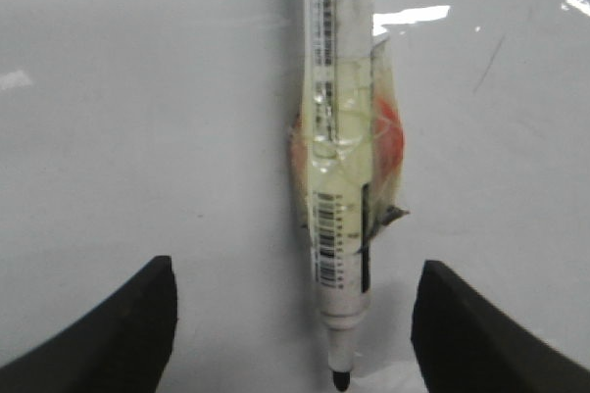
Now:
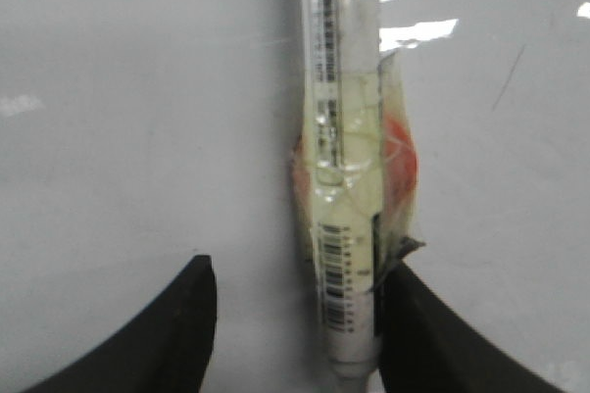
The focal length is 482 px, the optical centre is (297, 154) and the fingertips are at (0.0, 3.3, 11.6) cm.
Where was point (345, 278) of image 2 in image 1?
[337, 240]
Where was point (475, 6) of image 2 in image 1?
out of view
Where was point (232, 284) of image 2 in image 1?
[232, 249]
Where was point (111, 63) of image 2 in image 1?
[118, 41]
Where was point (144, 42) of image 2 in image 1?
[151, 23]
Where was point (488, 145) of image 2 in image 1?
[469, 125]
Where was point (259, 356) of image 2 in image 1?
[256, 313]
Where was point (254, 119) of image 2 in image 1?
[256, 97]
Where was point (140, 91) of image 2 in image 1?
[146, 69]
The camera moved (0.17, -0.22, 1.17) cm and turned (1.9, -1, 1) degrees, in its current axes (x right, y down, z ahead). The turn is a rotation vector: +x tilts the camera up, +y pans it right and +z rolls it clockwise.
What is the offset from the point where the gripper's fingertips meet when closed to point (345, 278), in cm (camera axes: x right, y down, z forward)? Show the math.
Match in image 1: (337, 240)
Lens distortion: small
Corrected for the turn = (337, 240) rotated by (-1.9, 1, -1) degrees = (347, 256)
Disparity in y = 256 - 278 = -22 px
Pixels from centre = 256 - 154 = 102 px
Depth = (focal length × move down - pixels from centre × move ahead) / disparity = (482 × (-0.22) - 102 × 1.17) / (-22) = (-106.04 - 119.34) / (-22) = -225.38 / (-22) = 10.2 cm
Right of the camera = (x - centre x) × depth / focal length = (345 - 297) × 10.2 / 482 = 1.0 cm
Down from the camera = (y - centre y) × depth / focal length = (278 - 154) × 10.2 / 482 = 2.6 cm
From the fingertips = (right, down, depth) - fingertips = (1.0, 2.6, 10.2) - (0.0, 3.3, 11.6) = (1.0, -0.7, -1.4) cm
Between the fingers? maybe
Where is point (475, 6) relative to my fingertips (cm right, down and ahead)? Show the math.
Match in image 1: out of view, so can't triangulate
Depth by eye ≈ 11.9 cm
Right of the camera = (x - centre x) × depth / focal length = (475 - 297) × 11.9 / 482 = 4.4 cm
Down from the camera = (y - centre y) × depth / focal length = (6 - 154) × 11.9 / 482 = -3.7 cm
From the fingertips = (right, down, depth) - fingertips = (4.4, -3.7, 11.9) - (0.0, 3.3, 11.6) = (4.4, -7.0, 0.3) cm
Between the fingers? no
